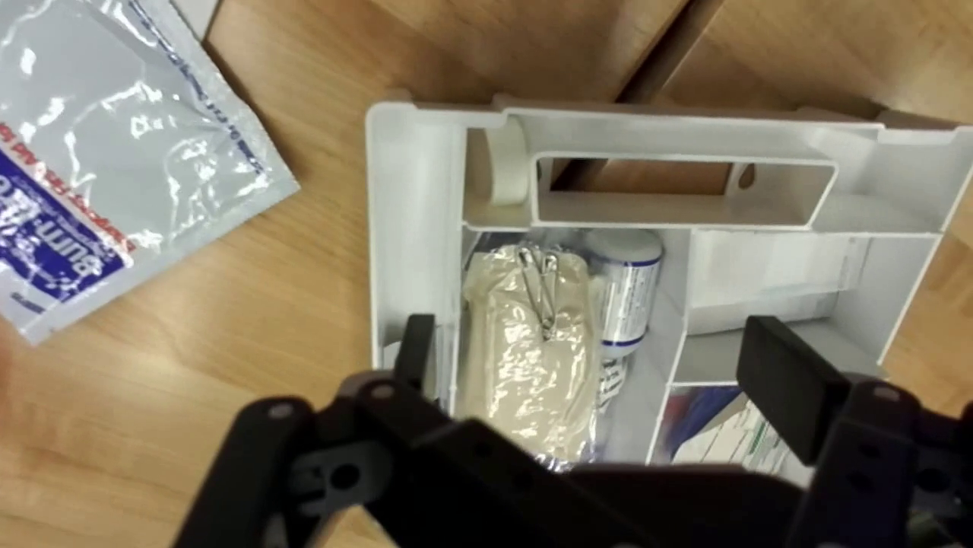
(1) I'm wondering how far the white plastic case at pixel (670,211) is from the crinkled silver packet at pixel (152,199). Answer in millimetres.
Solution: 205 mm
(2) For my lab report, what is the width of the thick off-white roll at pixel (507,164)? Answer in millimetres.
Solution: 14 mm
(3) How long is the thick off-white roll at pixel (507,164) in reality? Answer in millimetres.
Solution: 30 mm
(4) Work out which of the thick off-white roll at pixel (507,164) and the white plastic case at pixel (670,211) is closer to the camera.
Solution: the thick off-white roll
(5) If I'm looking through this camera, how far away is the pale wooden counter at pixel (320,282)? Answer in millimetres.
Solution: 251 mm
(6) What's the range from the camera to the small blue-banded white bottle at pixel (629,293)? Answer in millimetres.
Solution: 227 mm
(7) Estimate depth: the crinkled silver packet at pixel (152,199). Answer in millimetres.
Solution: 217 mm
